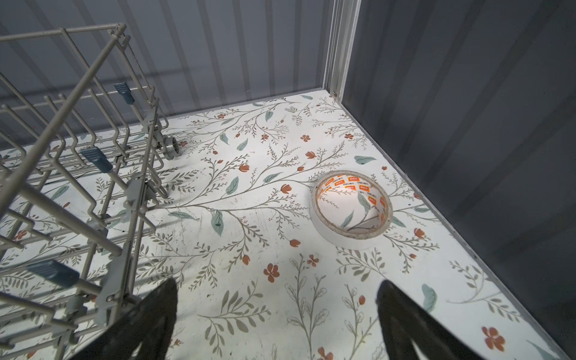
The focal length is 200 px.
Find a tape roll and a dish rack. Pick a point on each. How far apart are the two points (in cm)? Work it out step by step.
Tape roll: at (351, 206), depth ≈ 25.9 cm
Dish rack: at (111, 298), depth ≈ 12.5 cm
Offset across the image ≈ 20.0 cm
Depth offset = 25.9 − 12.5 = 13.4 cm
Straight-line distance = √(offset across the image² + depth offset²) = √(20.0² + 13.4²) = 24.1 cm
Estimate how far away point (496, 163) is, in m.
0.217
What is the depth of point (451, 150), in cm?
25.9
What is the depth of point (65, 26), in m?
0.307
